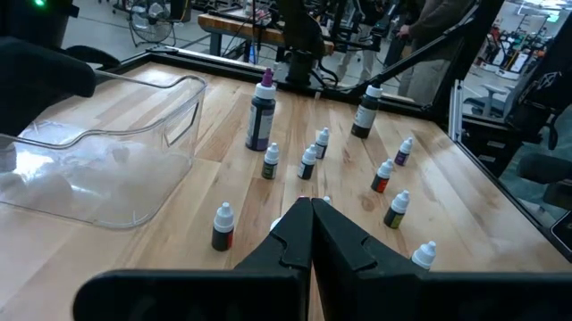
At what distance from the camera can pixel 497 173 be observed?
0.739m

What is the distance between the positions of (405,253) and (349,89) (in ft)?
1.652

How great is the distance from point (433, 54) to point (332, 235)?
72.1cm

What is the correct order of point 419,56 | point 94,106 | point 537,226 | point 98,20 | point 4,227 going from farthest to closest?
point 98,20 > point 419,56 > point 94,106 > point 537,226 > point 4,227

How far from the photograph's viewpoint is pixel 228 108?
0.552 meters

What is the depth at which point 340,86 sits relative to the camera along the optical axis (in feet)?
2.416

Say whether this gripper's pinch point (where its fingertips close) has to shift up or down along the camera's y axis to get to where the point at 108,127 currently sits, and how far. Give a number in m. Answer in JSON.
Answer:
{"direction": "up", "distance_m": 0.069}

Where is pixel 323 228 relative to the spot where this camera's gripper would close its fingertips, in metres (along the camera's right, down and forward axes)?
(0.000, -0.001, -0.030)

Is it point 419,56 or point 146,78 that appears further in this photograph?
point 419,56

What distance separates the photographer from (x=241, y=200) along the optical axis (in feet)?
1.083

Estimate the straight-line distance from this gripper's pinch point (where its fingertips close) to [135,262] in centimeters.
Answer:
19.6

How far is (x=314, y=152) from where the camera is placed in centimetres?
38.0

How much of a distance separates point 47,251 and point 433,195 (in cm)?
44.9

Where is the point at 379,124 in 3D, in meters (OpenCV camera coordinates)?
(0.200, -0.086, 0.637)

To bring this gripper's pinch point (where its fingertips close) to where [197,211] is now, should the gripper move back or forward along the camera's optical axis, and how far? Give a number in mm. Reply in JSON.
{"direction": "forward", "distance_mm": 191}

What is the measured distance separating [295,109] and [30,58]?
46.5 cm

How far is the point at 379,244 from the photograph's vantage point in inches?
2.70

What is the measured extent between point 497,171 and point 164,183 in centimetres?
79.3

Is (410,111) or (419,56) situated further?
(410,111)

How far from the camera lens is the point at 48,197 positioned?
0.276 metres

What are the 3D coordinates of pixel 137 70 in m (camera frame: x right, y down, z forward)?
(-0.331, -0.203, 0.630)

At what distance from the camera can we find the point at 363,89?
0.709 m

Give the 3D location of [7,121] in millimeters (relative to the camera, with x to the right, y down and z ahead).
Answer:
(-239, -35, 244)

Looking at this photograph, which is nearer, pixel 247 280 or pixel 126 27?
pixel 247 280

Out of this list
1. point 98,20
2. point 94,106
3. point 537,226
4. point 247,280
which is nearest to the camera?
point 247,280

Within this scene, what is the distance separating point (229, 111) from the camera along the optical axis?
541 mm

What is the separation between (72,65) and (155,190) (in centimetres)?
14.3
